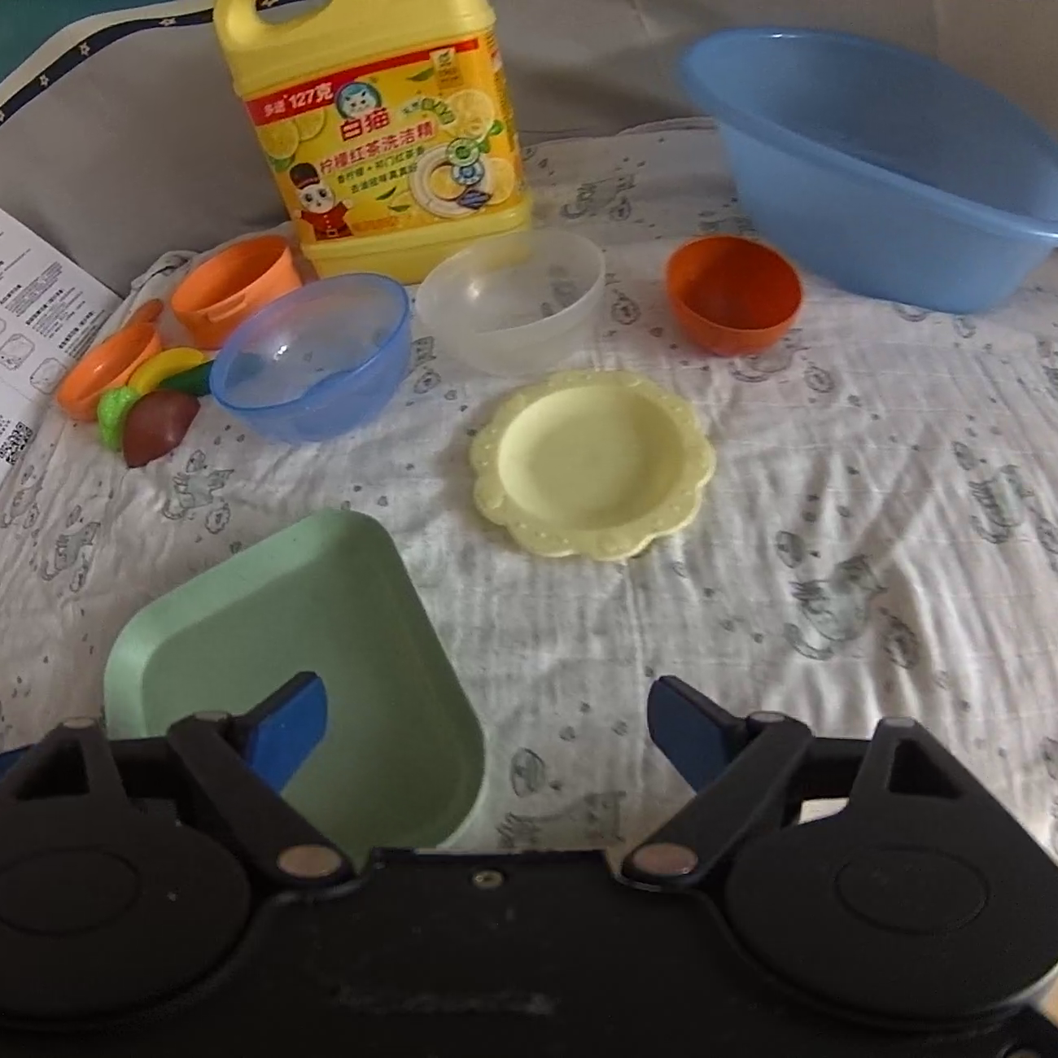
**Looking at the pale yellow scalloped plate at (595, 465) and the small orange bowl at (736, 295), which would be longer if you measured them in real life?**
The pale yellow scalloped plate.

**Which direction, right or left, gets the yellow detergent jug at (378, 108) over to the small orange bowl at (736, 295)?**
Right.

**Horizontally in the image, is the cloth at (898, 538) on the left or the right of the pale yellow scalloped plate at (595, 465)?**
Right.

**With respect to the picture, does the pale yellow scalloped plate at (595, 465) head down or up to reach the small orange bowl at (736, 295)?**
Up.

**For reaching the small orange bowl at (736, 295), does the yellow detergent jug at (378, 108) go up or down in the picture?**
Down.

